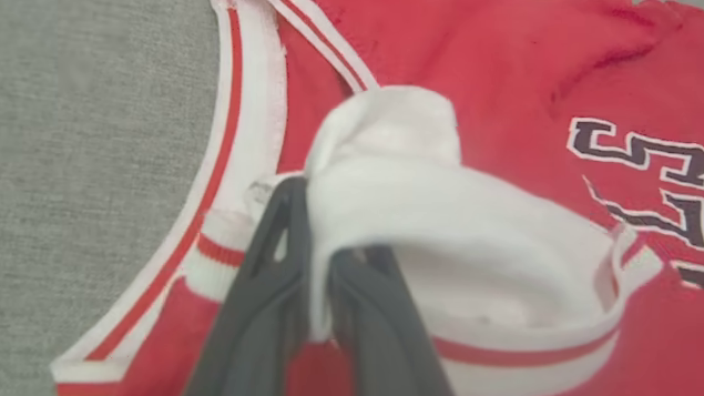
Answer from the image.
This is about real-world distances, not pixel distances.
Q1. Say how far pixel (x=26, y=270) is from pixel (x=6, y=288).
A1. 0.6 cm.

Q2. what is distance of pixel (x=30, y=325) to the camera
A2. 13.1 cm.

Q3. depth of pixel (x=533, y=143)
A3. 20.5 cm.

